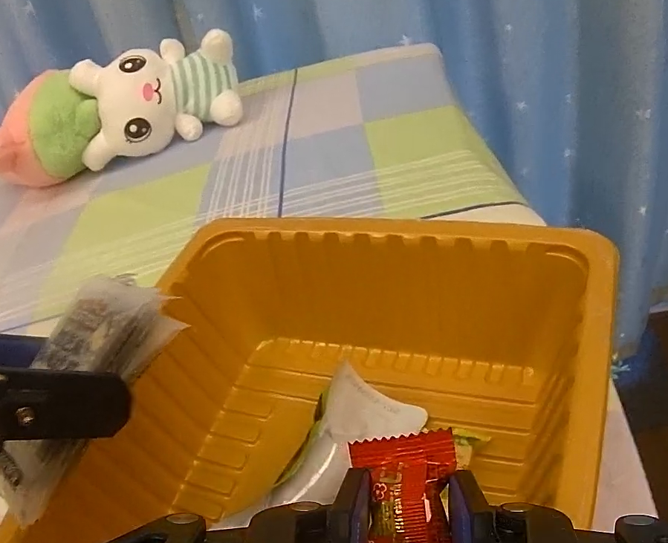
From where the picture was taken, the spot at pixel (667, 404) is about 97.8 cm away.
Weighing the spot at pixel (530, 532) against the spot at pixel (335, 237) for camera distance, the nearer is the spot at pixel (530, 532).
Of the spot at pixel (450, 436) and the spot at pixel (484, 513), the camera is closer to the spot at pixel (484, 513).
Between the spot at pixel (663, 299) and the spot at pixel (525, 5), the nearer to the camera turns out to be the spot at pixel (525, 5).
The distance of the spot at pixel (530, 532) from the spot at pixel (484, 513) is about 1.8 cm.
